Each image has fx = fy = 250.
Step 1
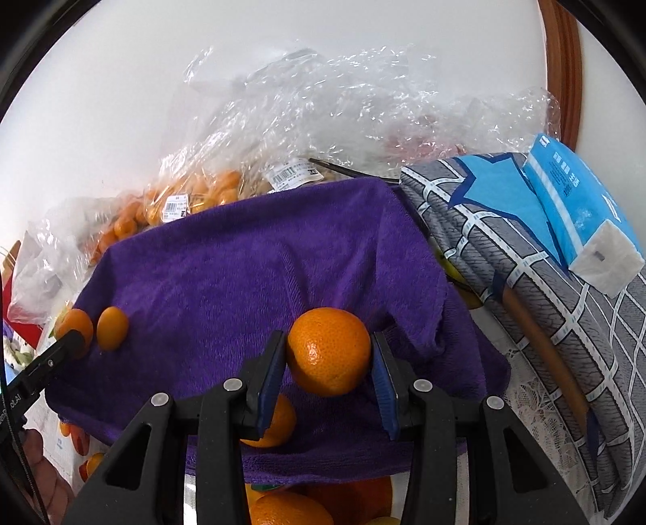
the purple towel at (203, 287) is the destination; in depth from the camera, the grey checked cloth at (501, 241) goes farther
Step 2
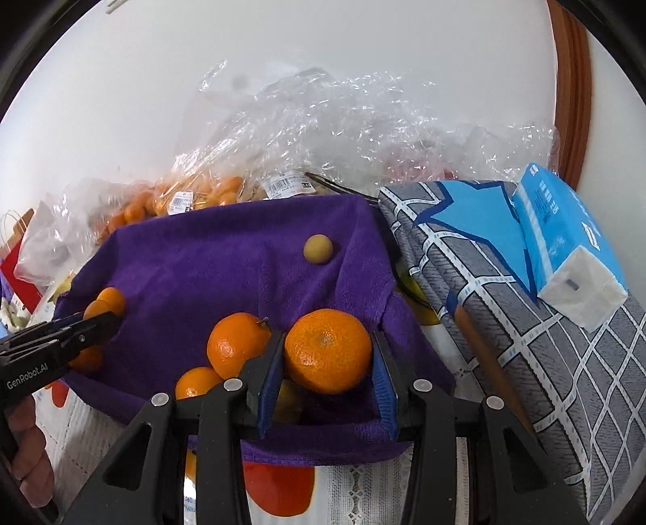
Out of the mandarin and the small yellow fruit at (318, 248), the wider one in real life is the mandarin.
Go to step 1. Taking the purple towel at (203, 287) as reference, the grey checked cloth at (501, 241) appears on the right side in the photo.
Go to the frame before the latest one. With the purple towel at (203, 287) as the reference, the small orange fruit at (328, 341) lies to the right in the picture.
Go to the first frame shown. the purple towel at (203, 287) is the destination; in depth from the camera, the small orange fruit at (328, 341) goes farther
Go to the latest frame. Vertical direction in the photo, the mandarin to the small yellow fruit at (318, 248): up.
